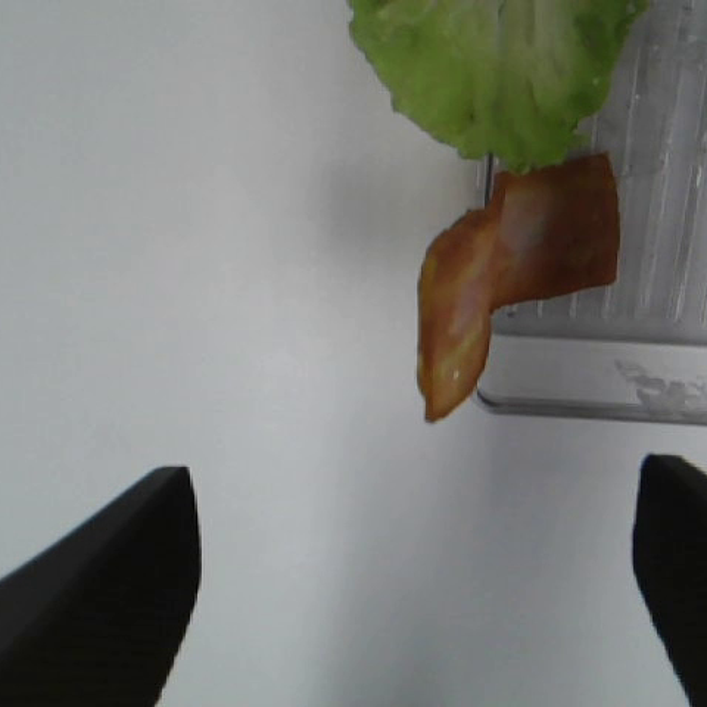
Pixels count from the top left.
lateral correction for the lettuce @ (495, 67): Right
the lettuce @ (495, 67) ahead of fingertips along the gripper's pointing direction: 9 centimetres
